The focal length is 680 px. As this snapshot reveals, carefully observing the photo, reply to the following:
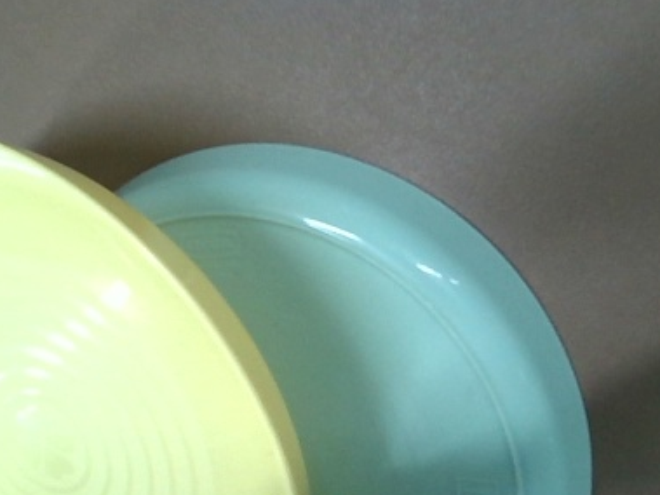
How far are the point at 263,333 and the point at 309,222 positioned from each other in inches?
1.39

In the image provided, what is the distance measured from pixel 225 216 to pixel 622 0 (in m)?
0.110

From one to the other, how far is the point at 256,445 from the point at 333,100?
0.091m

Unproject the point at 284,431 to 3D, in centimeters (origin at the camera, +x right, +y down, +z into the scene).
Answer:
(-1.0, 4.1, 14.9)

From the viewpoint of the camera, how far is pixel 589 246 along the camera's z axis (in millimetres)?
165

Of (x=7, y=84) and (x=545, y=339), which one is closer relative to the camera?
(x=545, y=339)

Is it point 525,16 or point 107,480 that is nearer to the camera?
point 525,16

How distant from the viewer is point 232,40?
189 millimetres

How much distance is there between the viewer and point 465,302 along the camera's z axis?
167mm

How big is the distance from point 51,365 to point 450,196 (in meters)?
0.117

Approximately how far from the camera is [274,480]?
16.3cm

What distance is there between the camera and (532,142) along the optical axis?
0.166m

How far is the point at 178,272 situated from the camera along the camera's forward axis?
14.7 cm

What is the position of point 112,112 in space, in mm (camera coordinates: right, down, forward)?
(-65, -40, 207)

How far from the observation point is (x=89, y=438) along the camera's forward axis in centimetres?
18.8

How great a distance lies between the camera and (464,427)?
172mm

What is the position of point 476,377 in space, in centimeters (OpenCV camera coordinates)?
(3.7, 3.3, 16.9)

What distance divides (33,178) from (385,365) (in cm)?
9.9

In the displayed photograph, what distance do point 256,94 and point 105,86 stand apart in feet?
0.163

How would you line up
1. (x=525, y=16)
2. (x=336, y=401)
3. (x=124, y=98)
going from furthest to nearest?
(x=124, y=98) > (x=336, y=401) > (x=525, y=16)

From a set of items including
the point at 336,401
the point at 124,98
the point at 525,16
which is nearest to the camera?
the point at 525,16

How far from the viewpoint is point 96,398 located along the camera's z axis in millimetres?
183
